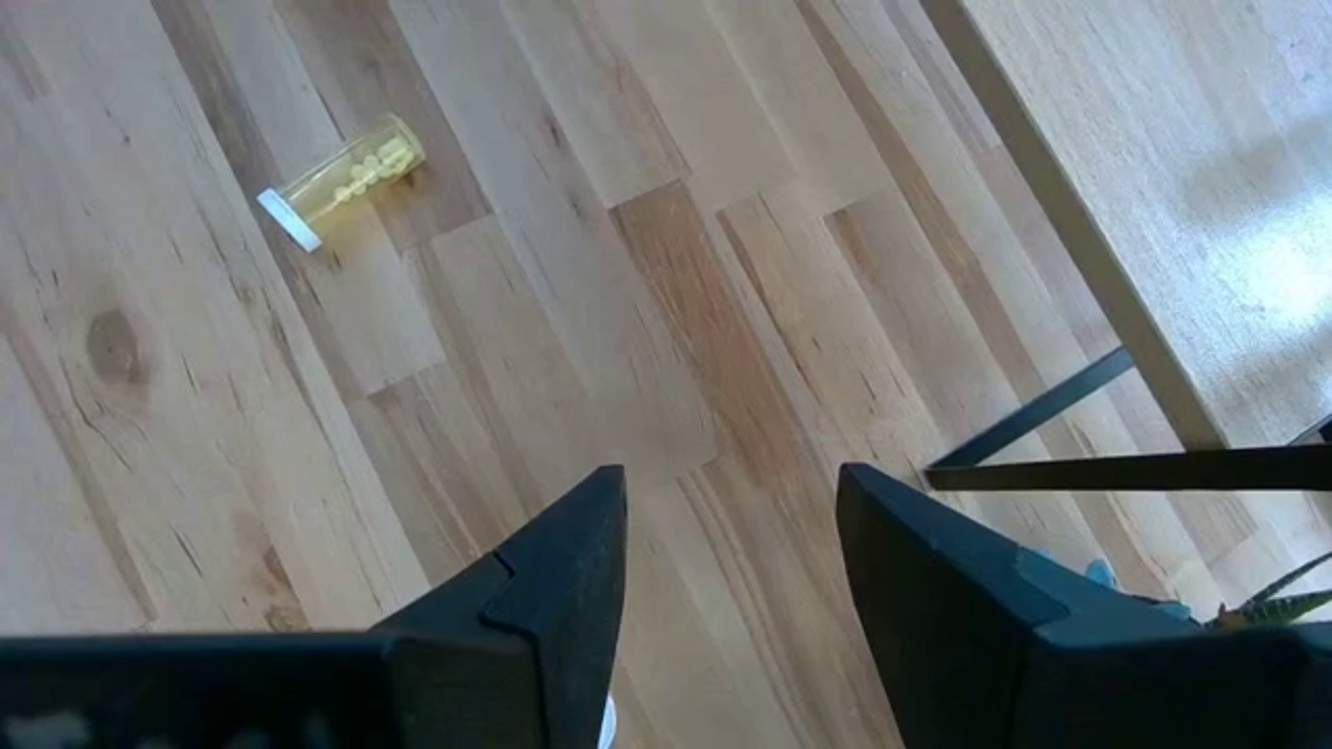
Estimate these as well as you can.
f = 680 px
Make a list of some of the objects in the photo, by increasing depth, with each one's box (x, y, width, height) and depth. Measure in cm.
wooden table: [924, 0, 408, 449]; 17.2 cm
white round object: [256, 189, 67, 63]; 25.2 cm
yellow pill bottle: [258, 114, 167, 138]; 27.9 cm

